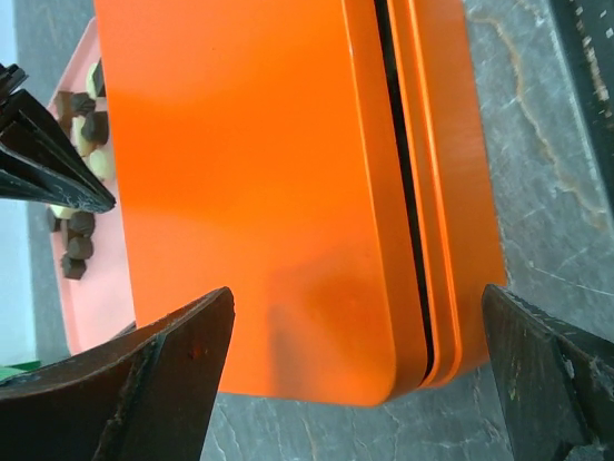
the pink tray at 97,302 left or right of hand: left
side offset from the fingertips to the chocolate at 72,268 (meters; use signs: + is right): -0.307
fingers to the chocolate at 72,268 forward along the gripper's axis (meters): 0.193
